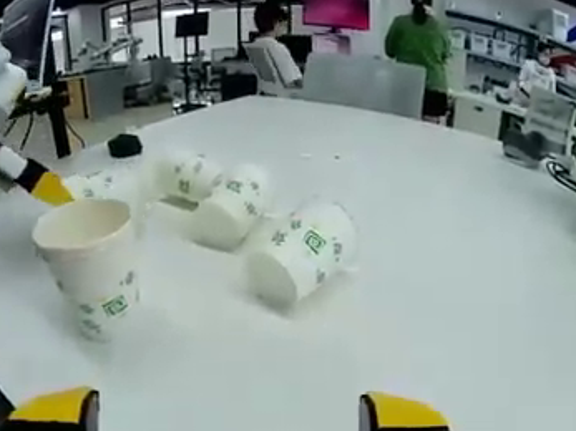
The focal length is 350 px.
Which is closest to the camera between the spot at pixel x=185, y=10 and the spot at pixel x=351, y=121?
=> spot at pixel x=351, y=121
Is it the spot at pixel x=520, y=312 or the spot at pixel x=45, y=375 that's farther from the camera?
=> spot at pixel x=520, y=312
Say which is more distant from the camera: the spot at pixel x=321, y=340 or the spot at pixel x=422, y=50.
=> spot at pixel x=422, y=50
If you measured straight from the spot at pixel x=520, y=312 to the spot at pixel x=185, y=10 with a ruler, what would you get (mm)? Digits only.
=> 5933
